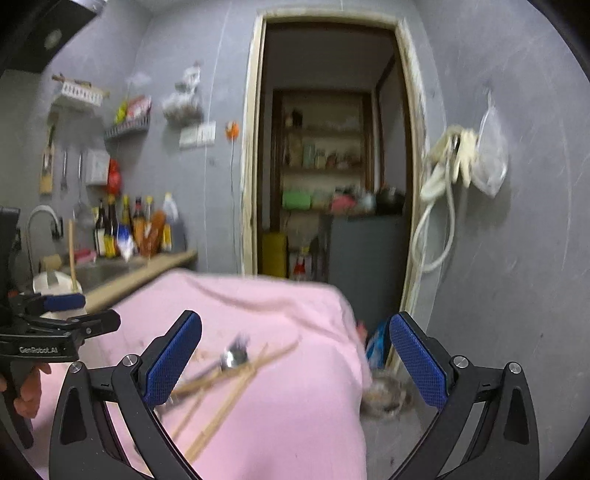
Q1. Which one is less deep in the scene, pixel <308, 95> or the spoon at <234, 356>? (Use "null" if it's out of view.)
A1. the spoon at <234, 356>

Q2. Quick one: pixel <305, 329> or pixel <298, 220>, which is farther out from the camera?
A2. pixel <298, 220>

